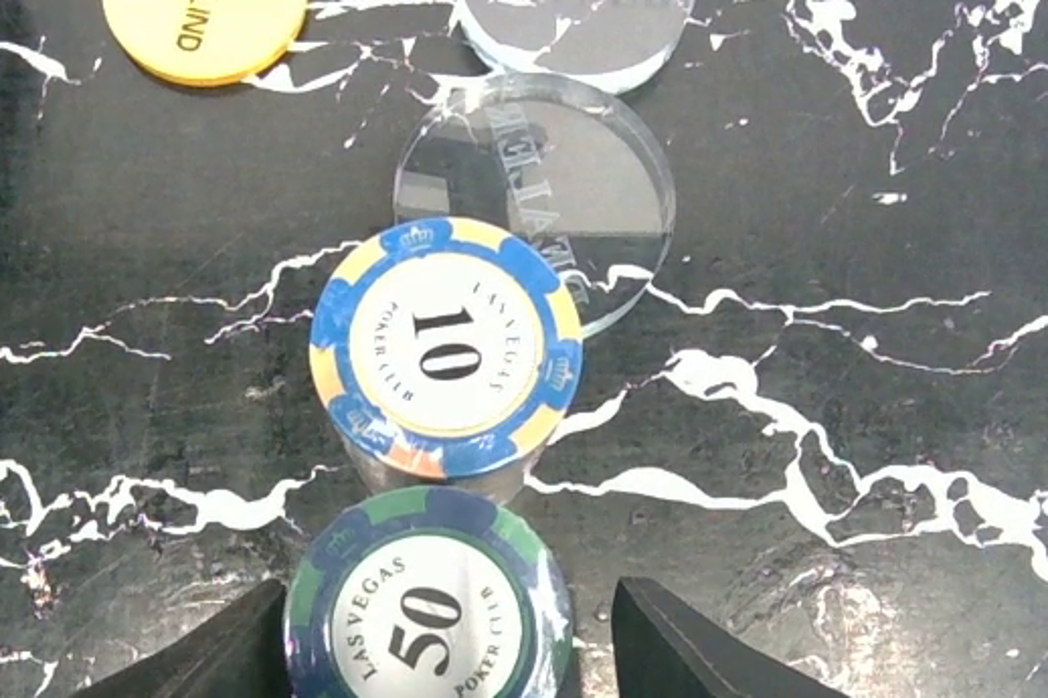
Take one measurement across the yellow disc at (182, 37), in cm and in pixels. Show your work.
True span ≈ 4.1 cm
Edges: (116, 37), (294, 37)
Apparent span = 294 − 116 = 178 px
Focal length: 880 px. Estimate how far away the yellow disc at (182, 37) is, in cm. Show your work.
Distance from the camera = focal length × true span / apparent span = 880 × 4.1 / 178 = 20.3 cm
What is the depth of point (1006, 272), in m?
0.20
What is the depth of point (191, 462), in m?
0.19
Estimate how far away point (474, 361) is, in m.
0.13
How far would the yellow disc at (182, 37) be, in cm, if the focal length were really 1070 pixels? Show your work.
Distance from the camera = focal length × true span / apparent span = 1070 × 4.1 / 178 = 24.6 cm
